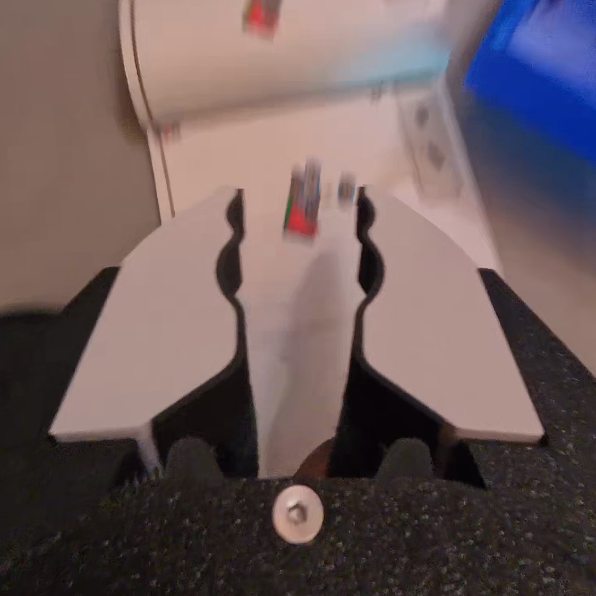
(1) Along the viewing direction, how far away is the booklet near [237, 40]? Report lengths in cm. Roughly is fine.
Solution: 15 centimetres or so.
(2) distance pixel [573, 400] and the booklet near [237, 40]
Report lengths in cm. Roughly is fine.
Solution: Looks like 16 centimetres.
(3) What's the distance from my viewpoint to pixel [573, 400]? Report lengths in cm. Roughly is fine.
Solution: 7 centimetres or so.
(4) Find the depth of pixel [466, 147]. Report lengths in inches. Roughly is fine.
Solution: The camera is 7 inches from pixel [466, 147].
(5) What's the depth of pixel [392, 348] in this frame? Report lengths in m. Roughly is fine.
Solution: The camera is 0.08 metres from pixel [392, 348].
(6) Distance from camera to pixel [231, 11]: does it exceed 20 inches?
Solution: no
